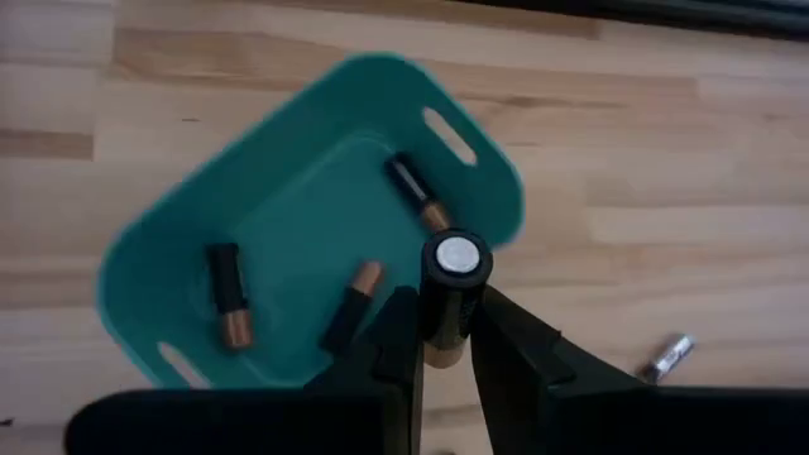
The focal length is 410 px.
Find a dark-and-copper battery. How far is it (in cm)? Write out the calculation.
Location: (358, 295)
Edge pixels: (330, 352), (375, 262)
Size in the image = √((375 - 330)² + (352 - 262)²) = 101 px
Actual size ≈ 4.8 cm
Distance = focal length × actual size / size in the image = 410 × 4.8 / 101 = 19.5 cm
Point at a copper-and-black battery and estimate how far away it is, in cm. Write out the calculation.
Location: (223, 252)
Edge pixels: (220, 244), (239, 347)
Size in the image = √((239 - 220)² + (347 - 244)²) = 105 px
Actual size ≈ 4.7 cm
Distance = focal length × actual size / size in the image = 410 × 4.7 / 105 = 18.4 cm
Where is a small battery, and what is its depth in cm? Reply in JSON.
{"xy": [659, 367], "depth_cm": 23.9}
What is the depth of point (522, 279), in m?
0.236
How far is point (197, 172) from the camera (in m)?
0.147
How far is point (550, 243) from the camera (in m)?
0.244
